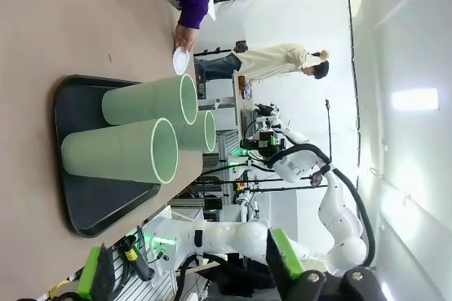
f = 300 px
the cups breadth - 7.1 centimetres
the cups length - 17.1 centimetres
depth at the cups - 35.3 centimetres
